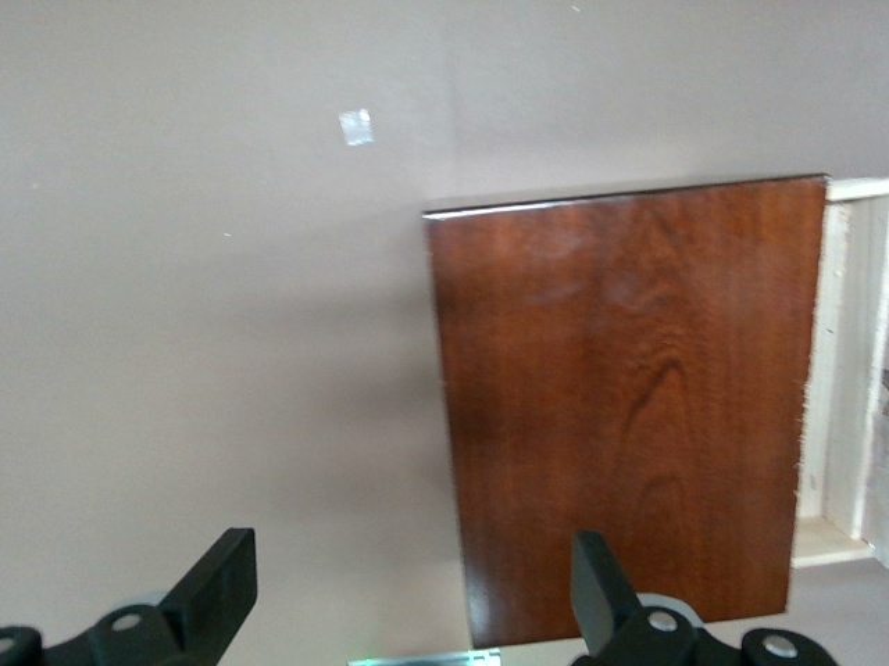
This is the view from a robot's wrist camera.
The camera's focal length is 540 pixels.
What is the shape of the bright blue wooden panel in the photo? The panel is reddish-brown, not blue; it is roughly rectangular.
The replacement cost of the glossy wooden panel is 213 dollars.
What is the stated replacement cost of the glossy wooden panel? 213 dollars.
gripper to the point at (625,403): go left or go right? Right.
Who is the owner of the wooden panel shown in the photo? The photo does not reveal the owner.
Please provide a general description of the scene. A glossy, reddish-brown wooden panel rests on a plain greyish surface, with part of a pale, frame-like structure visible at the right. A small, shiny, light-coloured square lies on the surface to the upper left of the panel. Two black gripper fingers extend into view from the bottom edge.
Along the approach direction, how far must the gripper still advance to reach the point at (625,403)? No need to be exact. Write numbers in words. Twenty-one centimetres.
